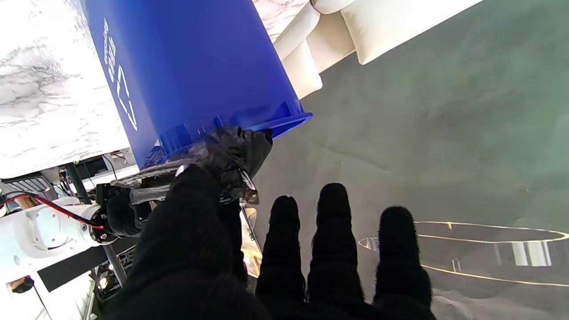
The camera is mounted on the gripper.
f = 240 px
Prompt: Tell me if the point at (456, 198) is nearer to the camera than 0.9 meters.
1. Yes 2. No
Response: 1.

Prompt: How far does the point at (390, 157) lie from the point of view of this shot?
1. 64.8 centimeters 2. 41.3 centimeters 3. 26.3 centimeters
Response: 1.

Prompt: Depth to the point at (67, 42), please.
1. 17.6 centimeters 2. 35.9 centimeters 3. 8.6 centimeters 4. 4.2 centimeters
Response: 2.

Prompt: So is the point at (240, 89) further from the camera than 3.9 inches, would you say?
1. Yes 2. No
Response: 1.

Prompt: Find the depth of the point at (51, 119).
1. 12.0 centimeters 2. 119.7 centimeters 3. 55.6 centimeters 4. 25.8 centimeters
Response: 3.

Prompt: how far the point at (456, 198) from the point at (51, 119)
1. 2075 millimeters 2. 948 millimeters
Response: 2.

